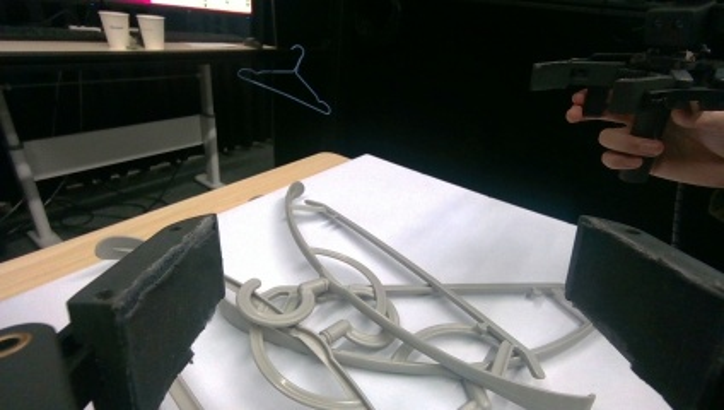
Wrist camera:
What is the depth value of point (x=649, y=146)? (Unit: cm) Maybe 31 cm.
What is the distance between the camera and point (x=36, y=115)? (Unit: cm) Estimated at 137 cm.
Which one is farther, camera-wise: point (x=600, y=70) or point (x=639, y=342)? Point (x=600, y=70) is further away.
